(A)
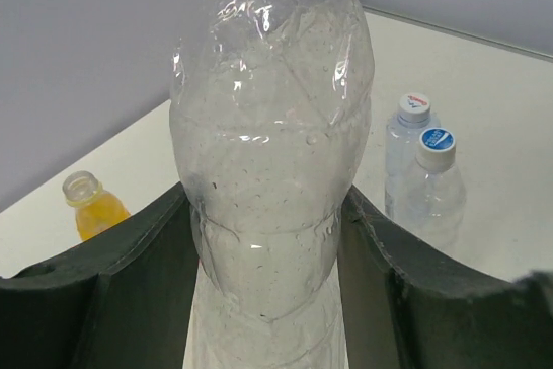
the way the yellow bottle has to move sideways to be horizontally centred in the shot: right.
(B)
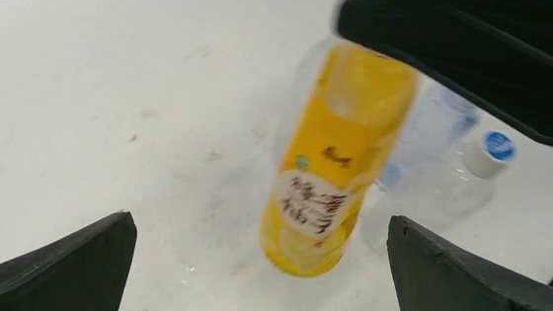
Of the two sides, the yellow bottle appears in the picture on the right.
